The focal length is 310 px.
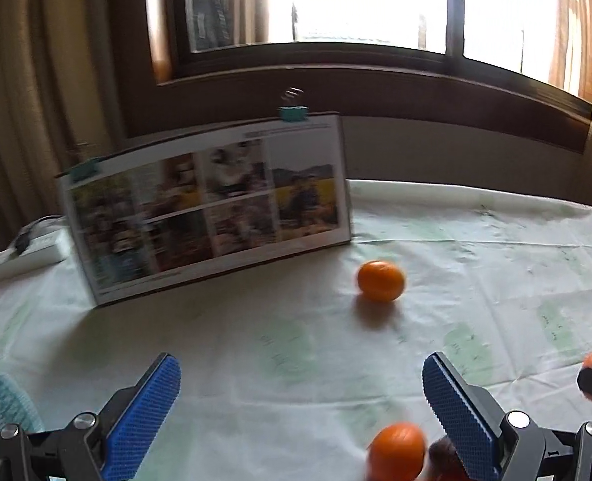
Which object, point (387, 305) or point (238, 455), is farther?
point (387, 305)

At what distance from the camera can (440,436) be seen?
162 millimetres

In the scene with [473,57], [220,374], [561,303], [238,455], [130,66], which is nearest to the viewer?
[238,455]

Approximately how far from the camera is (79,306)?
0.275 meters

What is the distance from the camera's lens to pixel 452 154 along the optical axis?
650 millimetres

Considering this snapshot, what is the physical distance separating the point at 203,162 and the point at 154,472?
0.855ft

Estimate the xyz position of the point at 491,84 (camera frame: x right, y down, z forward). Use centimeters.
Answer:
(52.4, -44.2, 63.7)

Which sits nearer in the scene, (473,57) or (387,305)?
(387,305)

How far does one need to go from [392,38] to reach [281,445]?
0.931m

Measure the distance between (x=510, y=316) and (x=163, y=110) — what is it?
0.755 m

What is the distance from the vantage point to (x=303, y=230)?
0.324m

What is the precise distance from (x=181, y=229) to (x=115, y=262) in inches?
3.01

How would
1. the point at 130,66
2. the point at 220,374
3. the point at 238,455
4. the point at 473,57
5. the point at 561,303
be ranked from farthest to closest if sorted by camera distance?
the point at 473,57, the point at 130,66, the point at 561,303, the point at 220,374, the point at 238,455

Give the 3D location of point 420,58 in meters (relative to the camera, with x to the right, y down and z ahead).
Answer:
(0.314, -0.478, 0.647)

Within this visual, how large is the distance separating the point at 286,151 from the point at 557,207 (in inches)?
19.22

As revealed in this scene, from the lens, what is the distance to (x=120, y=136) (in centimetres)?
65.2

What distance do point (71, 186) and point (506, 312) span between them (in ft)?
1.443

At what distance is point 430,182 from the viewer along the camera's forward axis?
0.685 meters

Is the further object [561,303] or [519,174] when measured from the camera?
[519,174]

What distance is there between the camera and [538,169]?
2.104ft

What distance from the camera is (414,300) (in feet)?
0.880

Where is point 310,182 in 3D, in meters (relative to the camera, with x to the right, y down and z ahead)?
(0.014, -0.059, 0.312)

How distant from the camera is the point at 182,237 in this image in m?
0.287
